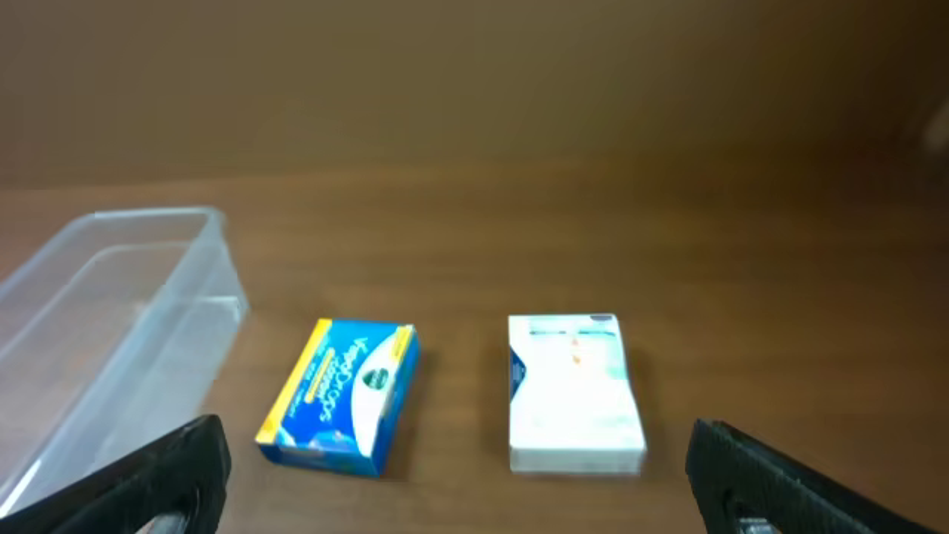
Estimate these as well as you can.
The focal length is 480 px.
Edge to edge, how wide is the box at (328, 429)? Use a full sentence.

The span of the box at (328, 429) from edge to edge is 8.4 centimeters.

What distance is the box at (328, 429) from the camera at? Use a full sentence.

Seen from the camera, the box at (328, 429) lies at a depth of 31.4 centimeters.

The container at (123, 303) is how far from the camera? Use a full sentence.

The estimated depth of the container at (123, 303) from the camera is 45.7 centimeters.

